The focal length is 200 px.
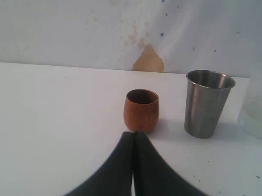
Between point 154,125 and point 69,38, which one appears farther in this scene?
point 69,38

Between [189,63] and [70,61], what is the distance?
0.42m

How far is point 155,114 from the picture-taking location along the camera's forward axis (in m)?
0.39

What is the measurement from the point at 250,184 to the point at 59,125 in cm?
35.8

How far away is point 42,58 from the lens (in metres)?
0.72

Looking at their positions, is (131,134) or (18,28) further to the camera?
(18,28)

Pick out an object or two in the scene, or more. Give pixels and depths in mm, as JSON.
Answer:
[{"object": "frosted translucent tapered cup", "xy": [252, 110], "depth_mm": 405}, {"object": "steel tumbler", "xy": [208, 103], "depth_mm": 353}, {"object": "brown wooden cup", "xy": [140, 110], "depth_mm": 375}]

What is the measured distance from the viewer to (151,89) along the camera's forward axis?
59.9 cm

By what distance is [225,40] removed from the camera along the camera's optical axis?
0.65 m

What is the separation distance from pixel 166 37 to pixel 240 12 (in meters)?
0.23

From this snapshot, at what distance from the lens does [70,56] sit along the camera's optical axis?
71.4cm

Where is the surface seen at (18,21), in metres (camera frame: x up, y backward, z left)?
(0.221, -0.666, 0.366)

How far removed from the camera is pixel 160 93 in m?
0.58

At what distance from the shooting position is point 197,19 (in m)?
0.62

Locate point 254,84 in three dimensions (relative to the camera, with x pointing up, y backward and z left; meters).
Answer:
(0.009, -0.393, -0.240)

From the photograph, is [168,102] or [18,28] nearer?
[168,102]

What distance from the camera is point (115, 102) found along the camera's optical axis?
1.715 feet

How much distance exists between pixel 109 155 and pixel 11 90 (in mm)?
366
